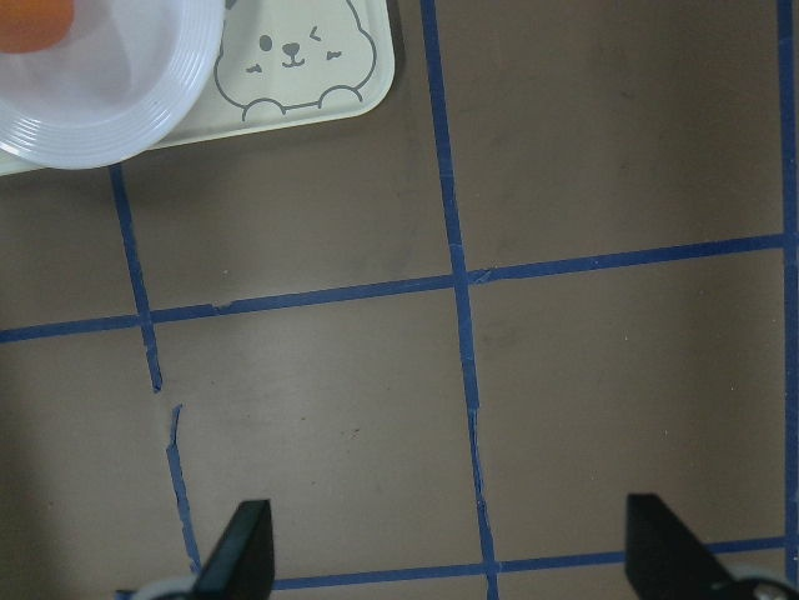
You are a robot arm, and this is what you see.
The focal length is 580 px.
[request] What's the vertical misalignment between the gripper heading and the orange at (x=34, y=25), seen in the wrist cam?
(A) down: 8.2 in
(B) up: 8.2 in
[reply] B
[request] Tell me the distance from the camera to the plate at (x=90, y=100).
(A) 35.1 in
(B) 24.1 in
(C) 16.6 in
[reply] C
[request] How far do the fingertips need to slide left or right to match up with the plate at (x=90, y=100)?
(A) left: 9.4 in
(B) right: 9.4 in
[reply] A
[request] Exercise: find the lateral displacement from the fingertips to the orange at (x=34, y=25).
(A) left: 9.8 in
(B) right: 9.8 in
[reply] A
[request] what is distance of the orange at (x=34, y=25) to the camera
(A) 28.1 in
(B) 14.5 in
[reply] B
